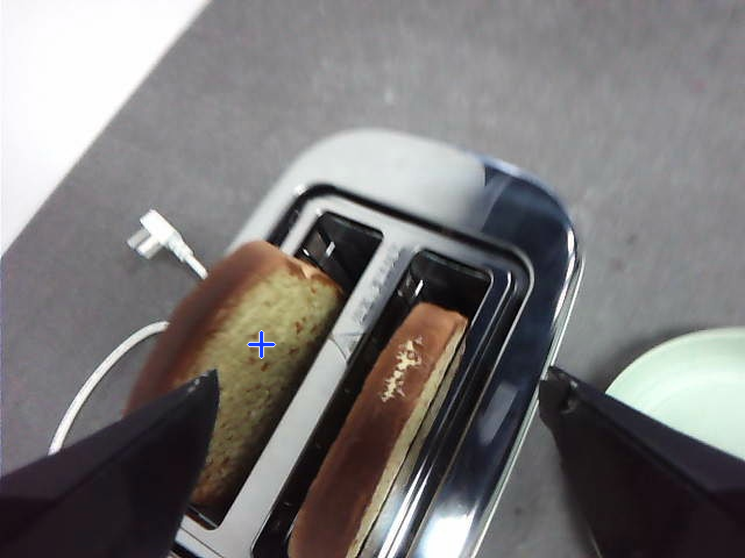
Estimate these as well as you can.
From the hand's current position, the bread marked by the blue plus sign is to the left.
